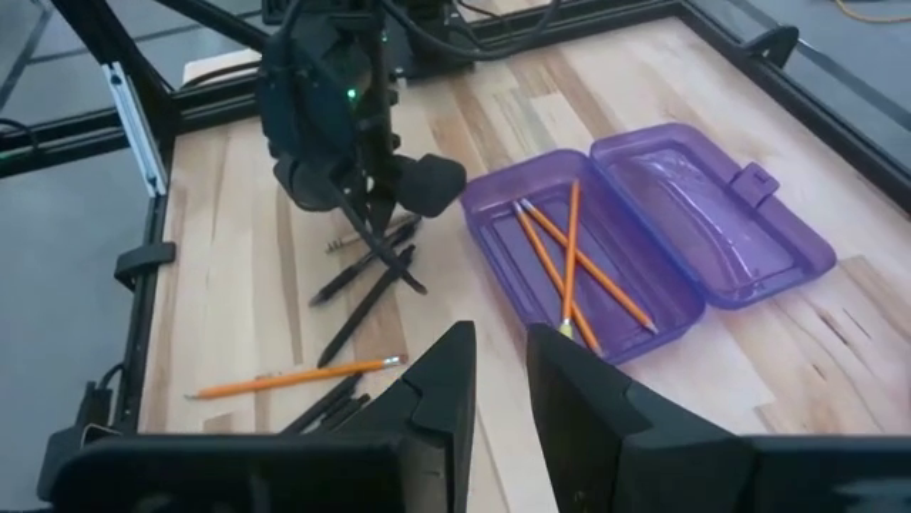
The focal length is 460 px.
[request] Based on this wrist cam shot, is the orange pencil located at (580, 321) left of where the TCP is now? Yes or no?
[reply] no
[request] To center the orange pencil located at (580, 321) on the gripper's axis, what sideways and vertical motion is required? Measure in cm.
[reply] It's 9 centimeters to the right and 13 centimeters down in the gripper's frame.
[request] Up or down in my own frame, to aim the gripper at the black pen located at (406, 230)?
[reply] For pointing at the black pen located at (406, 230), the required vertical shift in the gripper's frame is down.
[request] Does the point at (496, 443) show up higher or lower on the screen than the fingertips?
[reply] The point at (496, 443) is lower in the photo.
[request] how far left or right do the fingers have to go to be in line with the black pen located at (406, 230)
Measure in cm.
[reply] Approximately 6 centimeters to the left.
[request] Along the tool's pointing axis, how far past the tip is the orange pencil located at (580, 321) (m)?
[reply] Something like 0.26 meters.
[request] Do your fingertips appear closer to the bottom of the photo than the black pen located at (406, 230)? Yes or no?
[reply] Yes.
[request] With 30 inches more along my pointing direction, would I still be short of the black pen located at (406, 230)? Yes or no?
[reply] no
